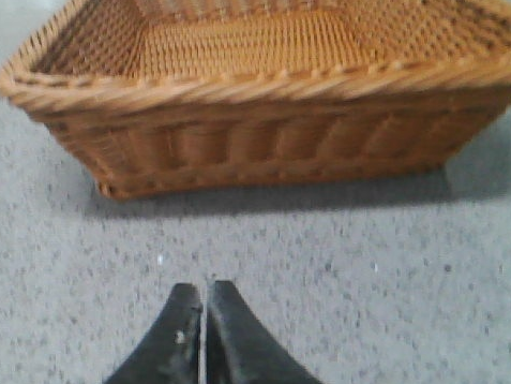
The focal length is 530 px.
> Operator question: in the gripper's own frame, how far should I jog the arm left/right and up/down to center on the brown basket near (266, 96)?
Right 0.028 m / up 0.036 m
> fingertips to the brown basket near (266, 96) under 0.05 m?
No
